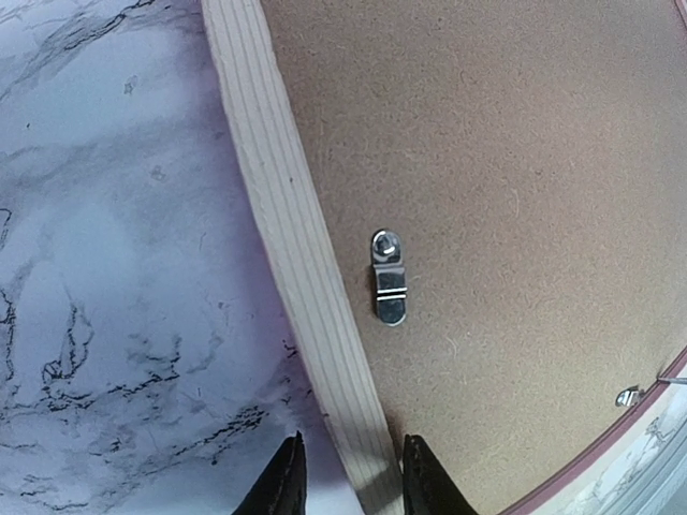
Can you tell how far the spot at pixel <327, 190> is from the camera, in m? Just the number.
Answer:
0.085
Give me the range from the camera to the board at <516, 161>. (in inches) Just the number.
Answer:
3.9
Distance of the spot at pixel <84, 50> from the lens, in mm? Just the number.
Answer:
73
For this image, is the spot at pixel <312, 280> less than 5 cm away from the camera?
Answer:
no
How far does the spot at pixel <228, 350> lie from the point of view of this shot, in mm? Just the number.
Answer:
92
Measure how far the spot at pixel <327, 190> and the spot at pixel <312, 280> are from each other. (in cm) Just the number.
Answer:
2.2
